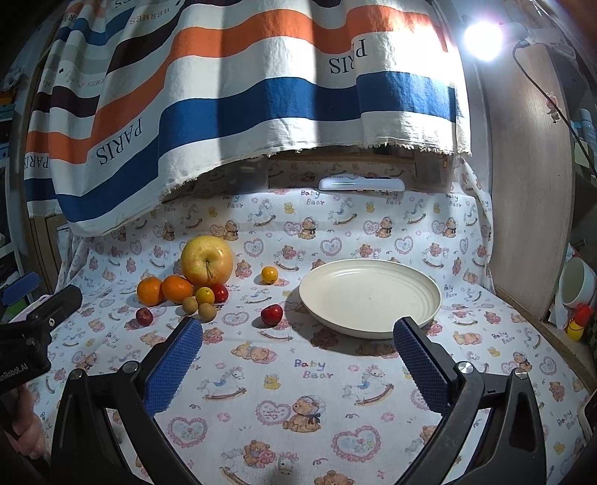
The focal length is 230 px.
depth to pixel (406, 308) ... 27.5 centimeters
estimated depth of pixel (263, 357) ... 21.5 centimeters
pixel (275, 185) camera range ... 43.4 centimeters
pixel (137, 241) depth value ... 39.0 centimeters
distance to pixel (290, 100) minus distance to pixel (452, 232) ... -8.6 centimeters
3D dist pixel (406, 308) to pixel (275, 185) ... 32.0 centimeters
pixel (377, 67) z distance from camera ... 23.6 centimeters
